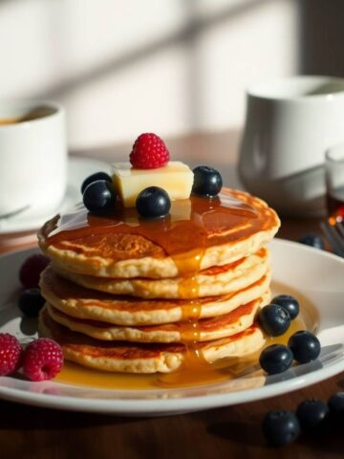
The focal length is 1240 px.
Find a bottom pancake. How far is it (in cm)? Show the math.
Location: (142, 352)
Endpoints: (39, 333), (259, 348)
Span in pixels = sqrt((259 - 39)**2 + (348 - 333)**2) = 221 px
True span ~ 10.6 cm
Depth = focal length * true span / span in pixels = 1240 * 10.6 / 221 = 59.5 cm
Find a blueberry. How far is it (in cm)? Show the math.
Location: (281, 427)
Endpoints: (263, 422), (300, 432)
Span in pixels = sqrt((300 - 263)**2 + (432 - 422)**2) = 38 px
True span ~ 1.6 cm
Depth = focal length * true span / span in pixels = 1240 * 1.6 / 38 = 52.2 cm
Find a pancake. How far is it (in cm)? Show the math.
Location: (161, 238)
Endpoints: (42, 250), (279, 225)
Span in pixels = sqrt((279 - 42)**2 + (250 - 225)**2) = 238 px
True span ~ 11.7 cm
Depth = focal length * true span / span in pixels = 1240 * 11.7 / 238 = 61.0 cm
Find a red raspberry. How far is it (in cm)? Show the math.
Location: (42, 360)
Endpoints: (31, 380), (53, 340)
Span in pixels = sqrt((53 - 31)**2 + (380 - 340)**2) = 46 px
True span ~ 2.1 cm
Depth = focal length * true span / span in pixels = 1240 * 2.1 / 46 = 56.6 cm
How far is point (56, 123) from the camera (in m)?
0.81
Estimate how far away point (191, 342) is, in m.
0.60
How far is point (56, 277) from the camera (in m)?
0.64
